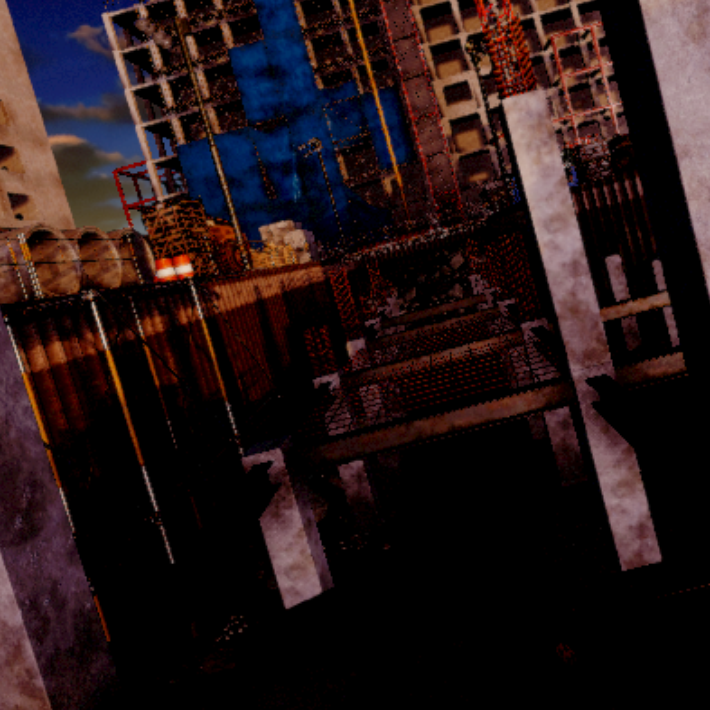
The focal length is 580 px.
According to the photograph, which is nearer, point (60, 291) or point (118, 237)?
point (60, 291)

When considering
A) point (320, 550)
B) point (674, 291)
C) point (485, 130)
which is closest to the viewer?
point (674, 291)

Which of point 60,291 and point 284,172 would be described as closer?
point 60,291

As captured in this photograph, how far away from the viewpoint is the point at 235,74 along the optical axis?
5878 cm

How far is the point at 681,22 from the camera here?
2766 millimetres

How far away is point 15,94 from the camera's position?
5099cm

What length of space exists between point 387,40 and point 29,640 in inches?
2525

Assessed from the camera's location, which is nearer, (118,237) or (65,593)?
(65,593)

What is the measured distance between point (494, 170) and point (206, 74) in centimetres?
3325

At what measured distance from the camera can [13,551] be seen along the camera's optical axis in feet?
13.1

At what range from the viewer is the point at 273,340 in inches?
973

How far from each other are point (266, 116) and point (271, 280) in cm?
3968

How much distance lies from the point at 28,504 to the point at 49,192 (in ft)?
185

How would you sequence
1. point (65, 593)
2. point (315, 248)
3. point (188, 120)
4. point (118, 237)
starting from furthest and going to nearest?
point (188, 120)
point (315, 248)
point (118, 237)
point (65, 593)

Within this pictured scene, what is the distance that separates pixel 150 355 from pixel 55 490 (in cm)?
1126

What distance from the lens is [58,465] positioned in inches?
443

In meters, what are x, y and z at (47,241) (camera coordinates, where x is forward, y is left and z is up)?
(13.56, 6.73, 2.61)

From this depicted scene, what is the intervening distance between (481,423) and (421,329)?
33.0 feet

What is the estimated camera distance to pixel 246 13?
207ft

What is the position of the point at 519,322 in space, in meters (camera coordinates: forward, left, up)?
(13.24, -3.89, 0.79)

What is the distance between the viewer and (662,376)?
8238 millimetres

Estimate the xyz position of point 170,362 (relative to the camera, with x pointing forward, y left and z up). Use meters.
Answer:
(15.89, 4.69, -0.09)

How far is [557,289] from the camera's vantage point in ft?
26.0
